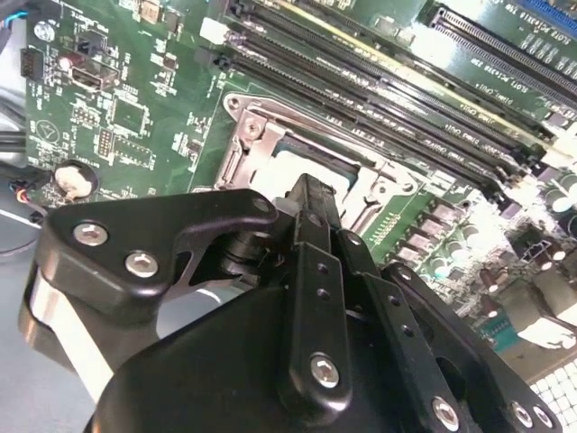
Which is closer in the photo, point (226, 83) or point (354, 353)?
point (354, 353)

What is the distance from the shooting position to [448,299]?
22.3 centimetres

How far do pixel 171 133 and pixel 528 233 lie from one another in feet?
0.634

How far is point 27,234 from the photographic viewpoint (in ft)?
0.689

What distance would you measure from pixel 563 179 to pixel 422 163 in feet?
0.222

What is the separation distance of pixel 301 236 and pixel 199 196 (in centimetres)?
3.2

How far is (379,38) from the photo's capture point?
0.144 m

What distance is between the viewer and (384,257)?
209 millimetres

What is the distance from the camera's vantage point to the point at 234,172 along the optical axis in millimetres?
182

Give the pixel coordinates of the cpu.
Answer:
(302, 165)

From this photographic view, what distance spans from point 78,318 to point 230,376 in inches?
1.19

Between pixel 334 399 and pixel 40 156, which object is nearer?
pixel 334 399

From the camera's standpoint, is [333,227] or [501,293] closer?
[333,227]

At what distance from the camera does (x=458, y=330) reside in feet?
0.328

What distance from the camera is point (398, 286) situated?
112mm

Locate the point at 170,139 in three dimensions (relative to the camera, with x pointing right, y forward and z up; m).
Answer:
(-0.059, 0.182, 0.038)

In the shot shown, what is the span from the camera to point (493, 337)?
22.9cm

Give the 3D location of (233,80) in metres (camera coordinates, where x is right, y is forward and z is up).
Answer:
(-0.024, 0.162, 0.061)
